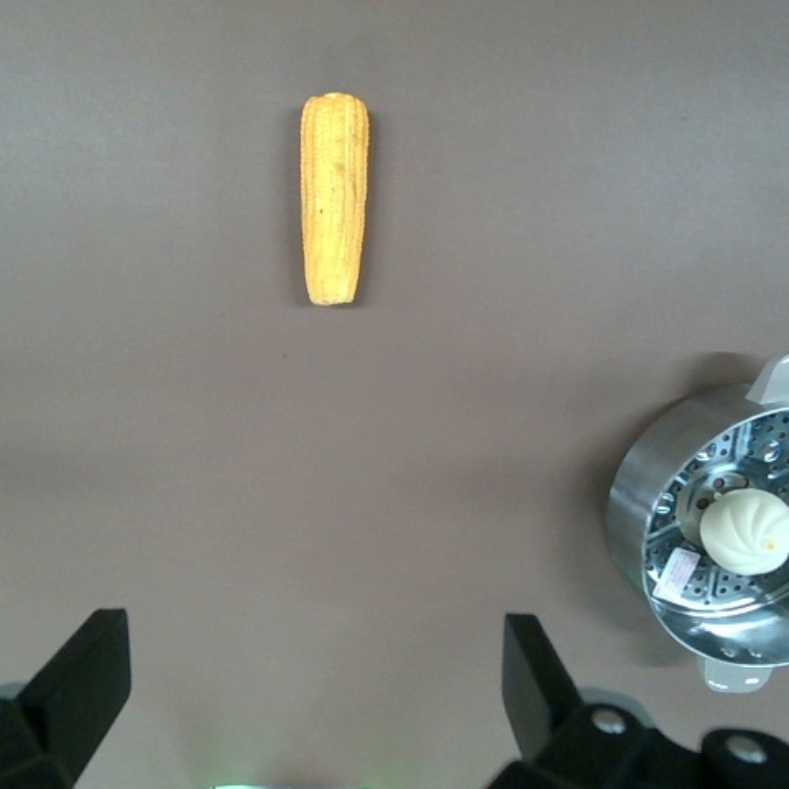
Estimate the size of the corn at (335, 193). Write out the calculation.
Physical span ≈ 15.3 cm
Endpoints: (335, 92), (335, 303)
Span in the image = 303 - 92 = 211 px
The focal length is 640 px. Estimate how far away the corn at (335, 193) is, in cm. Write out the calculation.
Distance = focal length × physical span / span in the image = 640 × 15.3 / 211 = 46.4 cm
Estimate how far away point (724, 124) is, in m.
0.515
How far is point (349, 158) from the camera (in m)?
0.470
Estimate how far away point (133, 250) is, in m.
0.523
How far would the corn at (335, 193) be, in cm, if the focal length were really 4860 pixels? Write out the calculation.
Distance = focal length × physical span / span in the image = 4860 × 15.3 / 211 = 352.4 cm
